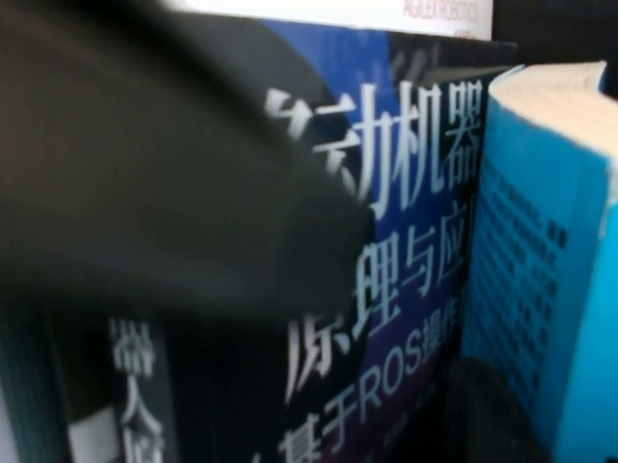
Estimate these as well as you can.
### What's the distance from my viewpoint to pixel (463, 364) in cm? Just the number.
10.9

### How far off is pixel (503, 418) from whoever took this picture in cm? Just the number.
8.8

